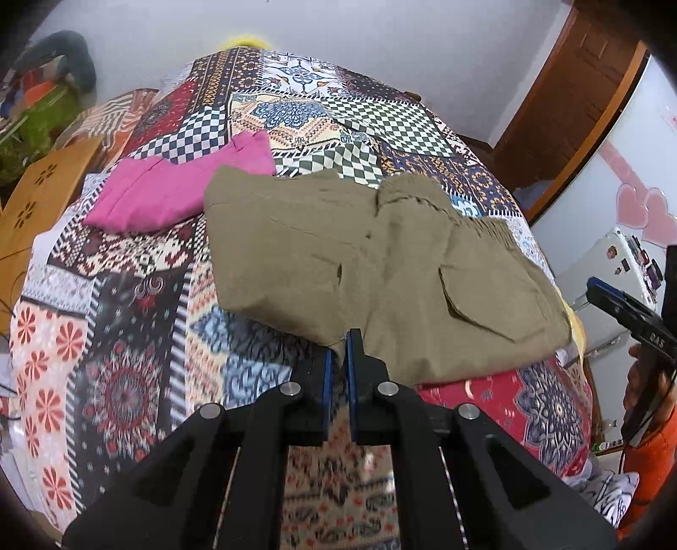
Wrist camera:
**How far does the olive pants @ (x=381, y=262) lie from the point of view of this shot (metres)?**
0.157 metres from the camera.

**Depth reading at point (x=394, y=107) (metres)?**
I'd estimate 0.501 metres.

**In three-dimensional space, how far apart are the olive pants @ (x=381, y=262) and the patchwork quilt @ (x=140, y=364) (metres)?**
Straight line: 0.200 metres.

